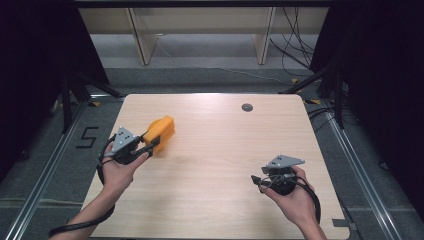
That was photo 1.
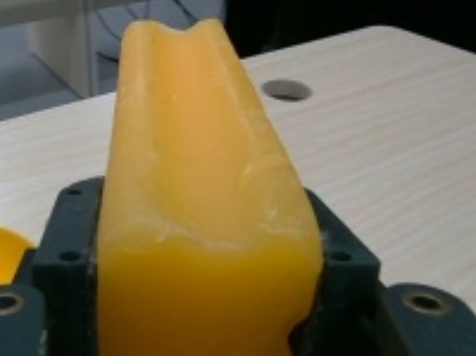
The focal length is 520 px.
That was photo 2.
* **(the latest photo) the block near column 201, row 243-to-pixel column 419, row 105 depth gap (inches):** 19
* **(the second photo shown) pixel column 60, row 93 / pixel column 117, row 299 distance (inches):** 82
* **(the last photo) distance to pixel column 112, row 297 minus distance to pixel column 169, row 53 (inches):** -3
